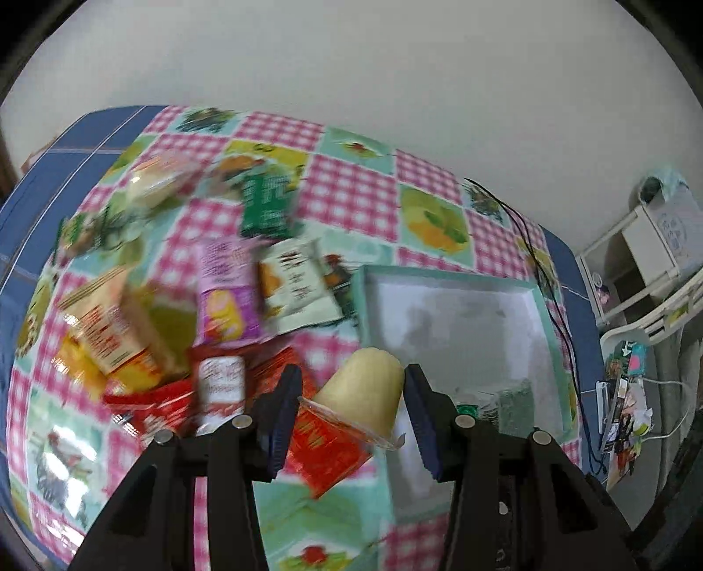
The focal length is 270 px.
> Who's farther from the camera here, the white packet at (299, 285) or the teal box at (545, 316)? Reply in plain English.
For the white packet at (299, 285) versus the teal box at (545, 316), the deeper object is the teal box.
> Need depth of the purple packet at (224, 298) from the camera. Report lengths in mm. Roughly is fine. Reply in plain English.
The z-distance from the camera to the purple packet at (224, 298) is 186 millimetres.
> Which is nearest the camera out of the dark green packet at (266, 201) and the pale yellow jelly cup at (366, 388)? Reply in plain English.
Between the dark green packet at (266, 201) and the pale yellow jelly cup at (366, 388), the one closer to the camera is the pale yellow jelly cup.
